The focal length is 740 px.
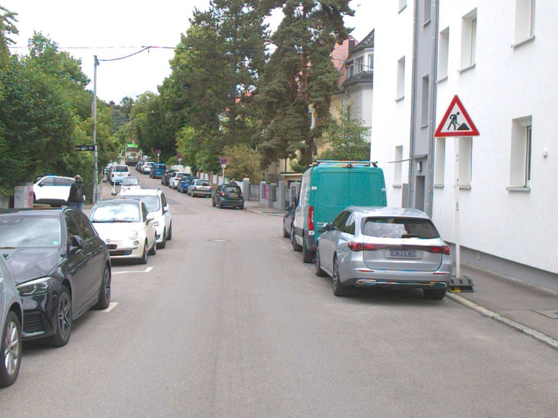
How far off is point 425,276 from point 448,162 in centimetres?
807

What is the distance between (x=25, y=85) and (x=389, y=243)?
14738 millimetres

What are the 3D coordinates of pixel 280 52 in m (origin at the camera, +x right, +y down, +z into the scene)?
(0.09, -9.66, 48.14)

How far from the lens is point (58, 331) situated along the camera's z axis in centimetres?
770

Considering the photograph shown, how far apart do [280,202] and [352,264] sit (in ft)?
121

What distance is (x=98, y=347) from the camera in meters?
8.00

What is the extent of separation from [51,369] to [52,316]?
0.89 metres

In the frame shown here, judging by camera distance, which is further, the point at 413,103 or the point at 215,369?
the point at 413,103

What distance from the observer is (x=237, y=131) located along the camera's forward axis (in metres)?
68.0

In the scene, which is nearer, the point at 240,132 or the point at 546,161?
the point at 546,161

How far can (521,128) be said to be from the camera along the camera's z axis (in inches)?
587

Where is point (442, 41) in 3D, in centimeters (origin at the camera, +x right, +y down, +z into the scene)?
(442, -432, 2013)

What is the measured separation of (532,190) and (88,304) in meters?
8.59

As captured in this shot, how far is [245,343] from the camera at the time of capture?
8.14 meters

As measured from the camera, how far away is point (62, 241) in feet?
32.5

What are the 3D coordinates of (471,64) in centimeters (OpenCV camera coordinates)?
(471, -338, 1827)

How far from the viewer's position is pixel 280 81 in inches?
1840

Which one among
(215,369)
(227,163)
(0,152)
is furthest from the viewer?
(227,163)

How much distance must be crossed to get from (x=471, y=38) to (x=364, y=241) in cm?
855

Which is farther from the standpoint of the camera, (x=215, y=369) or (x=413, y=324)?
(x=413, y=324)

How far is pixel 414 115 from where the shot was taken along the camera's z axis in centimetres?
2253

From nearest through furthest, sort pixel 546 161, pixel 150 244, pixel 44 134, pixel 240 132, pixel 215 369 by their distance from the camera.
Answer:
pixel 215 369 → pixel 546 161 → pixel 150 244 → pixel 44 134 → pixel 240 132

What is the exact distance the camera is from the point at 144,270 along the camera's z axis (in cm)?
1630
